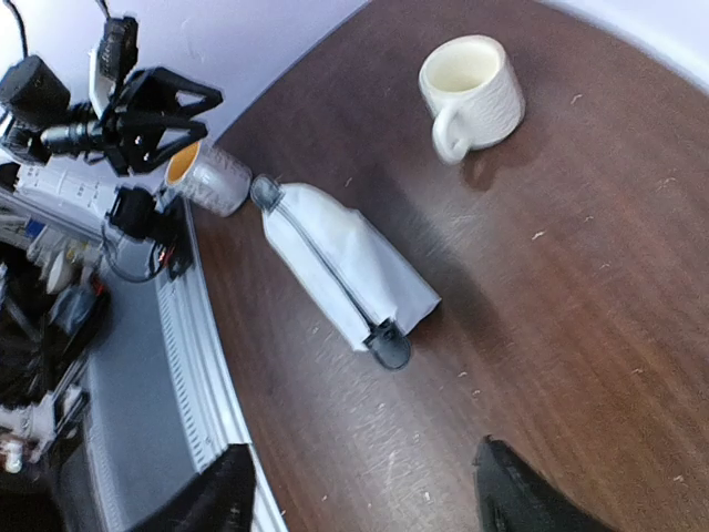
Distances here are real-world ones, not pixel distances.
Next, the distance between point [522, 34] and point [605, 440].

About 19.7 inches, straight-line.

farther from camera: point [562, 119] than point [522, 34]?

No

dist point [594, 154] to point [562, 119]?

It comes to 2.3 inches.

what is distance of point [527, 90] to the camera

Approximately 15.5 inches.

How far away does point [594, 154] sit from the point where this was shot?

13.0 inches or so.

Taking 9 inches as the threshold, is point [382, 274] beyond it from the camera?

Yes

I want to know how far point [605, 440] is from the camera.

The camera is 9.8 inches from point [605, 440].

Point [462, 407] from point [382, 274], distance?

Around 5.7 inches.

